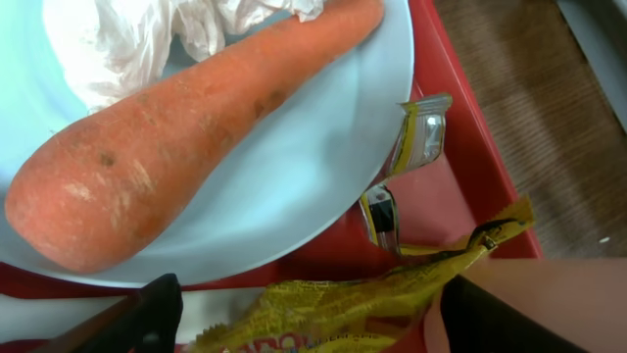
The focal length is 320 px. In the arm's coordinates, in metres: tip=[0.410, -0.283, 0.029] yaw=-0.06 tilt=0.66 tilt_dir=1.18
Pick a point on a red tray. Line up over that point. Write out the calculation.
Red tray: at (452, 195)
Spot straight below the gripper: (289, 273)
Offset right in the image ≈ 0.081 m
Offset up in the image ≈ 0.035 m
Image right, in the arm's axes = (cos(yaw), sin(yaw)) = (cos(-0.06), sin(-0.06)) = (0.998, -0.060)
Image up, in the arm's axes = (-sin(yaw), cos(yaw)) = (0.060, 0.998)
Move = offset right × image right + offset up × image up = 0.081 × (0.998, -0.060) + 0.035 × (0.060, 0.998) = (0.083, 0.030) m
Target = tip + move = (0.410, -0.283) + (0.083, 0.030) = (0.493, -0.253) m
Length of the move = √(0.083² + 0.030²) = 0.088 m
Lined up to begin with (within 0.02 m)? 0.088 ≥ 0.02, so no
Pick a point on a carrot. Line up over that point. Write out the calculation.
Carrot: at (108, 182)
Spot straight below the gripper: (289, 273)
Offset right in the image ≈ -0.054 m
Offset up in the image ≈ 0.028 m
Image right, in the arm's axes = (cos(yaw), sin(yaw)) = (cos(-0.06), sin(-0.06)) = (0.998, -0.060)
Image up, in the arm's axes = (-sin(yaw), cos(yaw)) = (0.060, 0.998)
Move = offset right × image right + offset up × image up = -0.054 × (0.998, -0.060) + 0.028 × (0.060, 0.998) = (-0.052, 0.031) m
Target = tip + move = (0.410, -0.283) + (-0.052, 0.031) = (0.358, -0.252) m
Length of the move = √((-0.052)² + 0.031²) = 0.061 m
Lined up to begin with (within 0.02 m)? 0.061 ≥ 0.02, so no
